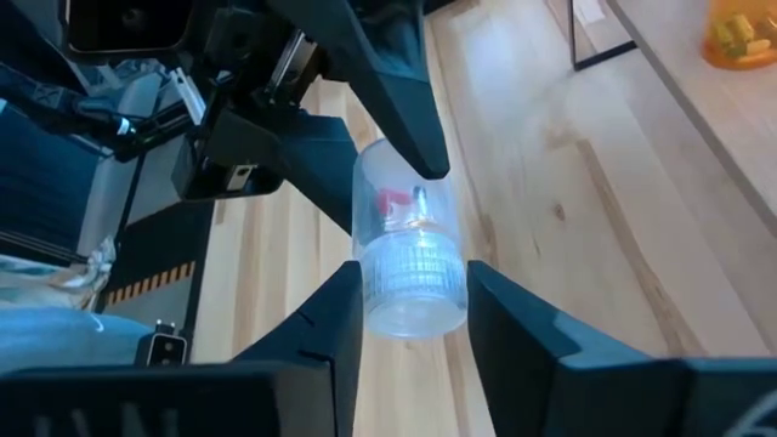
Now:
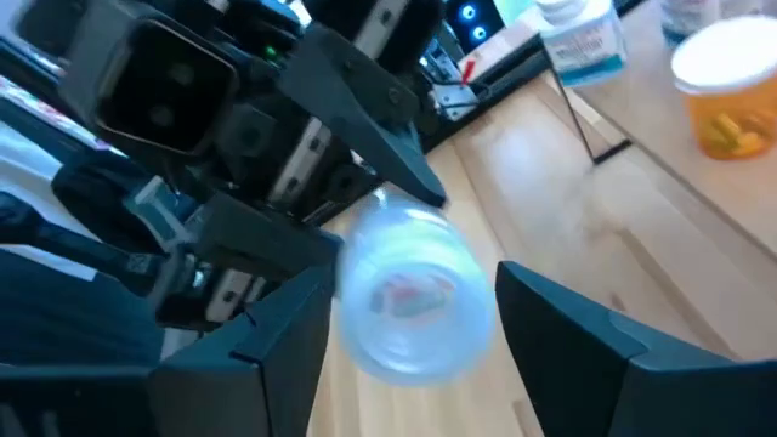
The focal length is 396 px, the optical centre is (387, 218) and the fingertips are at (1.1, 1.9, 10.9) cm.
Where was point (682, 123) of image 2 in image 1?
[694, 19]
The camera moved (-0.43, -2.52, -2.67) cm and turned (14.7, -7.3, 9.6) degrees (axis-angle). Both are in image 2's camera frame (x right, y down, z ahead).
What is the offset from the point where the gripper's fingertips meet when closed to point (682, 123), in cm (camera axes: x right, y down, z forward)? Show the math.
Match in image 1: (694, 19)
Lens distortion: small
Without the rotation = (694, 19) rotated by (-14.7, 7.3, -9.6) degrees = (712, 70)
Shift in y = 70 - 123 = -53 px
Pixels from centre = 70 - 218 = -148 px
Depth = (focal length * move down - pixels from centre * move ahead) / shift = (396 * (-2.52) - (-148) * (-2.67)) / (-53) = (-997.92 - 395.16) / (-53) = -1393.08 / (-53) = 26.3 cm
Right of the camera ~ 20.0 cm
Down from the camera ~ -6.4 cm
Offset = (right, down, depth) - fingertips = (20.0, -6.4, 26.3) - (1.1, 1.9, 10.9) = (18.9, -8.3, 15.4) cm
Is that point where the fingertips would close? no
